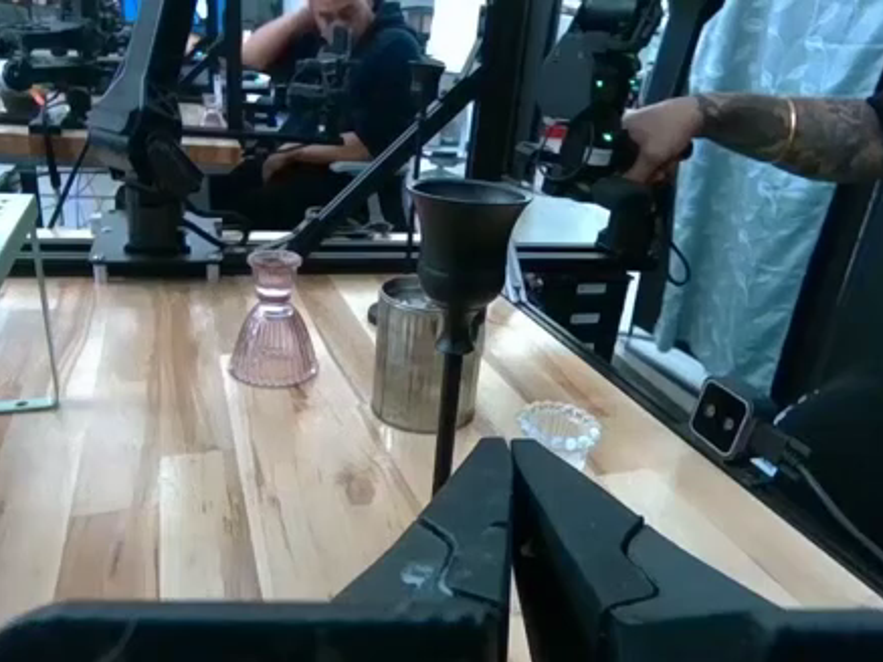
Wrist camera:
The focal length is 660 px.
Distance of the metal tin @ [411, 315] from the gripper fingertips?
Options: 34 cm | 52 cm | 80 cm
34 cm

